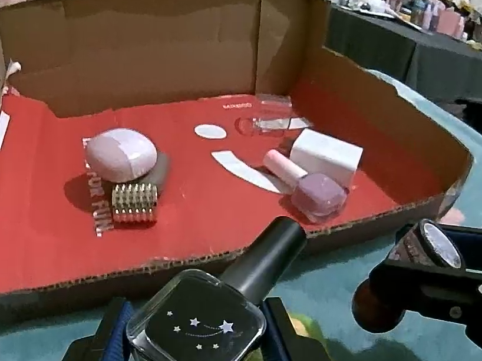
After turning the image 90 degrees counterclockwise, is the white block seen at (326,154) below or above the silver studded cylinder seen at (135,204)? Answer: above
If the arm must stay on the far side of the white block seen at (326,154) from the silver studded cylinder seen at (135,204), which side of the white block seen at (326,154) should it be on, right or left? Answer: right
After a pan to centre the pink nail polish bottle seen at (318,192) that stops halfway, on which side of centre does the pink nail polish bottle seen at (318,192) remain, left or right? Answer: right
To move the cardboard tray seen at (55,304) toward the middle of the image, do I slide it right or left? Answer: right
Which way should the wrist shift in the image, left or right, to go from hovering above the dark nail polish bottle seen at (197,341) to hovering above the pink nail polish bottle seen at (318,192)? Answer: right
